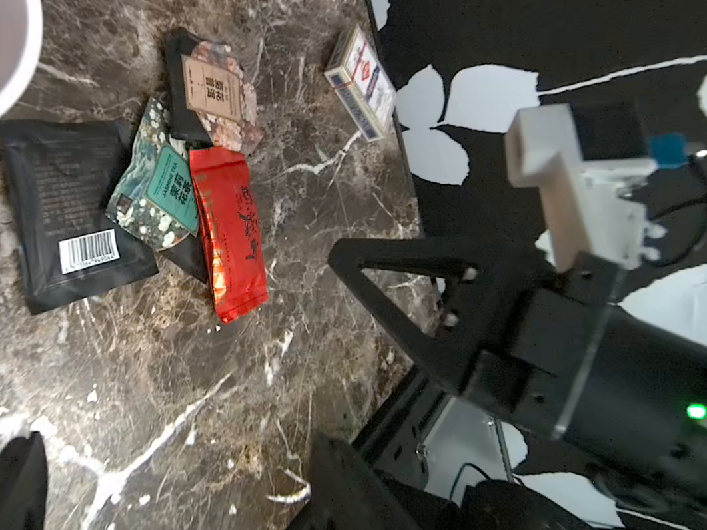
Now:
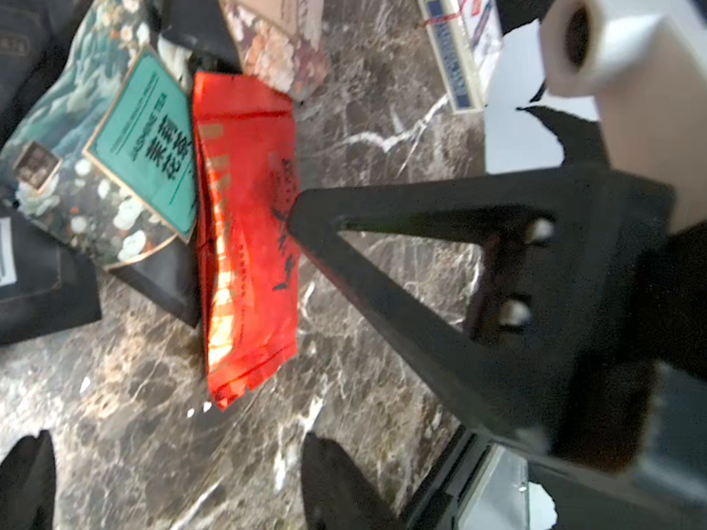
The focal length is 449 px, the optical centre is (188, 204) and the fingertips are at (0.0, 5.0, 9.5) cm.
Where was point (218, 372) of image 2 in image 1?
[220, 305]
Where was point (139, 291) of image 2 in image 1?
[174, 262]
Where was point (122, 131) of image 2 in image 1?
[158, 184]
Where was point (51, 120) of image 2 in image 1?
[127, 183]
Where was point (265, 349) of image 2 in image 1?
[247, 294]
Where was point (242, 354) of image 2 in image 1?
[233, 296]
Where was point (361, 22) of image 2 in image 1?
[285, 100]
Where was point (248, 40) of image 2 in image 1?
[213, 129]
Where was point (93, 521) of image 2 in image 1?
[165, 382]
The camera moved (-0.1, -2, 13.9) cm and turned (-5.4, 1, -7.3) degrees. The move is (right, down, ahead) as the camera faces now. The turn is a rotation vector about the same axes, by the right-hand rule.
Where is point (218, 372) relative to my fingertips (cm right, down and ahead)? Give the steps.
In image 1: (220, 305)
Lens distortion: small
Corrected for the turn = (220, 305) rotated by (5.4, -1, 7.3) degrees = (201, 264)
Disparity in y = 264 - 372 = -108 px
Pixels from centre = 264 - 204 = 60 px
Depth = (focal length · move down - pixels from centre · move ahead) / disparity = (449 · (-2) - 60 · 13.9) / (-108) = (-898 - 834) / (-108) = -1732 / (-108) = 16.0 cm
Right of the camera ≈ 1.1 cm
Down from the camera ≈ 5.6 cm
From the fingertips = (right, down, depth) - fingertips = (1.1, 5.6, 16.0) - (0.0, 5.0, 9.5) = (1.1, 0.6, 6.5) cm
Between the fingers? no
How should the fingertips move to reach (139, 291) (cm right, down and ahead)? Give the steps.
In image 1: (174, 262)
Lens distortion: small
Corrected for the turn = (174, 262) rotated by (5.4, -1, 7.3) degrees = (162, 217)
Disparity in y = 217 - 291 = -74 px
Pixels from centre = 217 - 204 = 13 px
Depth = (focal length · move down - pixels from centre · move ahead) / disparity = (449 · (-2) - 13 · 13.9) / (-74) = (-898 - 180.7) / (-74) = -1078.7 / (-74) = 14.6 cm
Right of the camera ≈ -1.6 cm
Down from the camera ≈ 2.6 cm
From the fingertips = (right, down, depth) - fingertips = (-1.6, 2.6, 14.6) - (0.0, 5.0, 9.5) = (-1.6, -2.4, 5.1) cm
Between the fingers? no
